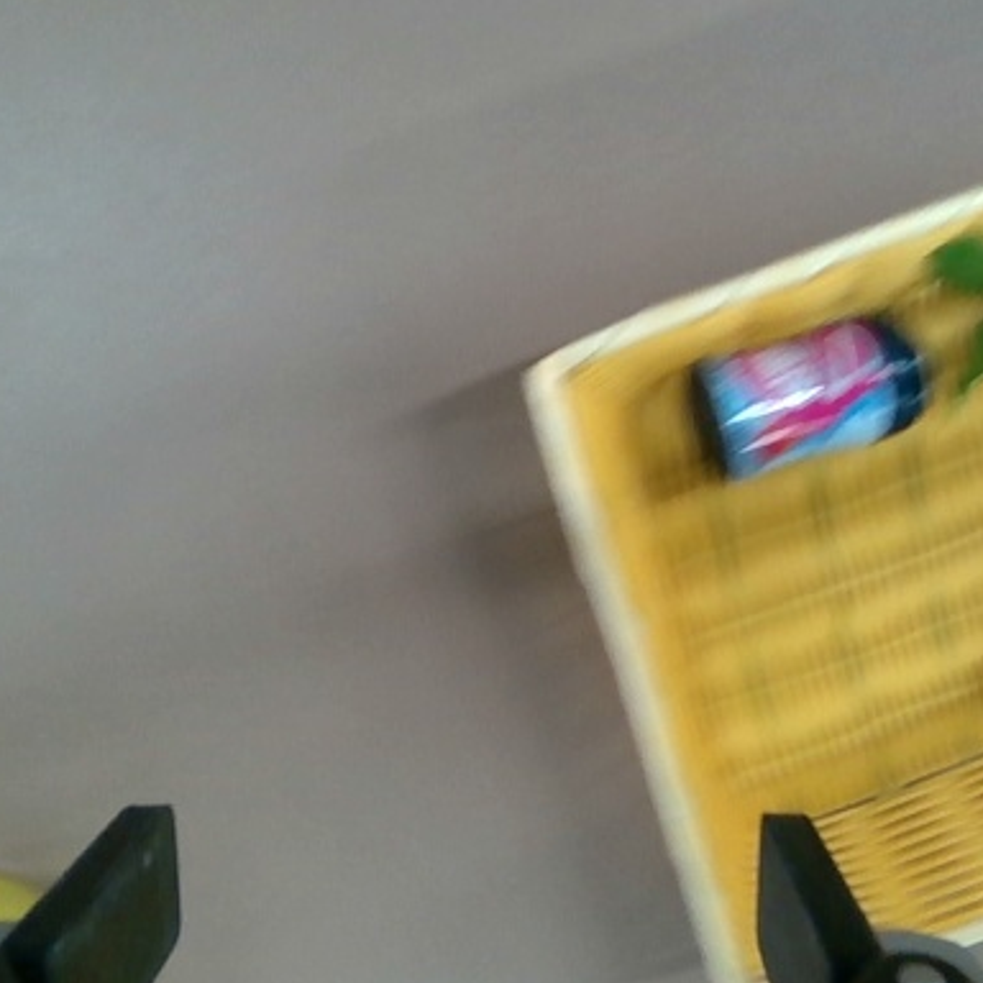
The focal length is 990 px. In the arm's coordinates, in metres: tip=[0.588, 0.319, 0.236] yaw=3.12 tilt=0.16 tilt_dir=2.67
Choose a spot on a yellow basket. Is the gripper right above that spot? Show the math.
Yellow basket: pixel (807, 618)
Spot straight below the gripper: (426, 518)
Error right in the picture ≈ 0.160 m
Error up in the picture ≈ -0.050 m
Picture right, in the arm's axes = (cos(yaw), sin(yaw)) = (cos(3.12), sin(3.12)) = (-1.000, 0.022)
Picture up, in the arm's axes = (-sin(yaw), cos(yaw)) = (-0.022, -1.000)
Move = error right × picture right + error up × picture up = 0.160 × (-1.000, 0.022) + (-0.050) × (-0.022, -1.000) = (-0.159, 0.054) m
Target = tip + move = (0.588, 0.319) + (-0.159, 0.054) = (0.429, 0.373) m
Distance to move = √((-0.159)² + 0.054²) = 0.168 m
Lined up (within 0.02 m)? 0.168 ≥ 0.02, so no
